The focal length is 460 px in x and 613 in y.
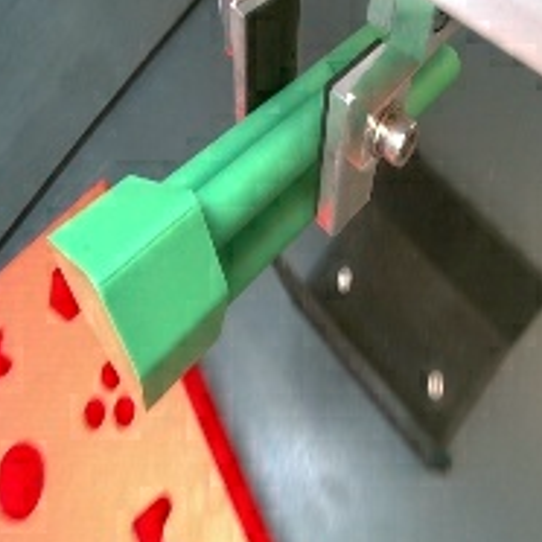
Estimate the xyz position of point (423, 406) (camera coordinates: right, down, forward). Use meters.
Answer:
(0.095, 0.063, 0.282)

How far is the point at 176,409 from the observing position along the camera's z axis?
0.892ft

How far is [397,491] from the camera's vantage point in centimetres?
28.3

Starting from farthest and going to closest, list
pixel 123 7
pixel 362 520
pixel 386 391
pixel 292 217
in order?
pixel 123 7 > pixel 362 520 > pixel 386 391 > pixel 292 217

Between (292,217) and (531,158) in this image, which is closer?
(292,217)

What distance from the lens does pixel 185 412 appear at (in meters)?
0.270

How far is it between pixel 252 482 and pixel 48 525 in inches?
4.91

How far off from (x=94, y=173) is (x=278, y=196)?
296 millimetres

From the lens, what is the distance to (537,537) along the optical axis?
26.2 cm

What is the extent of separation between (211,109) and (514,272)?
0.790 ft

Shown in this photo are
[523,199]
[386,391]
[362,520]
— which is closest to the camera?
[386,391]

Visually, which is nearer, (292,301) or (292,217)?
(292,217)

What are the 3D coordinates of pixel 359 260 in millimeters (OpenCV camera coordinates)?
(61, -5, 312)

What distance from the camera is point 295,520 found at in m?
0.292

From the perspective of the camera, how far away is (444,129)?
0.326 m

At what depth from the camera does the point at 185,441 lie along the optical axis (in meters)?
0.266

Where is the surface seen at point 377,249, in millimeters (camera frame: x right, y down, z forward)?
(73, -11, 311)

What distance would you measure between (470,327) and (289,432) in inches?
4.97

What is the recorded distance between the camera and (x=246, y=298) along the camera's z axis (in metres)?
0.331

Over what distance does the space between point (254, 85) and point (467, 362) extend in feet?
0.680

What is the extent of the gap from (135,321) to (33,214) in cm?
34.6

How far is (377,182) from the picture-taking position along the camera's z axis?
311 mm
